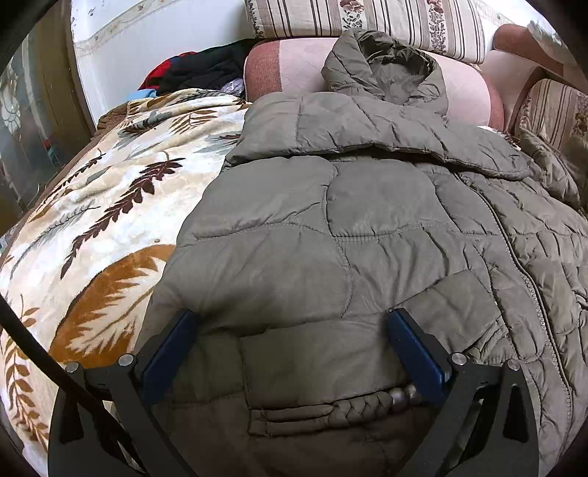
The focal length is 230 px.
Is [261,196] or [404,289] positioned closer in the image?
[404,289]

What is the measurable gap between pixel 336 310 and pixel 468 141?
234 millimetres

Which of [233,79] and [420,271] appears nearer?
[420,271]

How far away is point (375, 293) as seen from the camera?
100 millimetres

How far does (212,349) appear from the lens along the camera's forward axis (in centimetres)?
8.9

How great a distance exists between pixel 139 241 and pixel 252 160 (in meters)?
0.129

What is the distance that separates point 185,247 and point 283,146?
12.2 centimetres

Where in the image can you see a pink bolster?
(294, 62)

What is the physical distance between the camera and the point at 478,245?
11.5 cm

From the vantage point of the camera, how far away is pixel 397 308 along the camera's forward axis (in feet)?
0.293

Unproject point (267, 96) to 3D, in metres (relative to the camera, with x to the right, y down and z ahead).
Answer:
(-0.033, -0.199, 0.254)

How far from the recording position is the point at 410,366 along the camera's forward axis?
6.9cm

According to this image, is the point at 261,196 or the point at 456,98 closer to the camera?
the point at 261,196

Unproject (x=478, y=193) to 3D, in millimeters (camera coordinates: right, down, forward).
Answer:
(183, -51, 162)

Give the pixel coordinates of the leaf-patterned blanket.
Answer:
[92, 228]

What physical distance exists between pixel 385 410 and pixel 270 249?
97 millimetres

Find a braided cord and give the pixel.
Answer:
(352, 407)

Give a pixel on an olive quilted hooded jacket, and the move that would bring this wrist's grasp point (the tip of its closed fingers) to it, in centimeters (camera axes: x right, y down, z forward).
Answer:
(367, 228), offset (4.5, -4.5, -0.1)

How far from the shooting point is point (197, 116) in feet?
1.332

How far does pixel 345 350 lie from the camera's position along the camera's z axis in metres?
0.082

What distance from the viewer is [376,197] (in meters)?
0.149
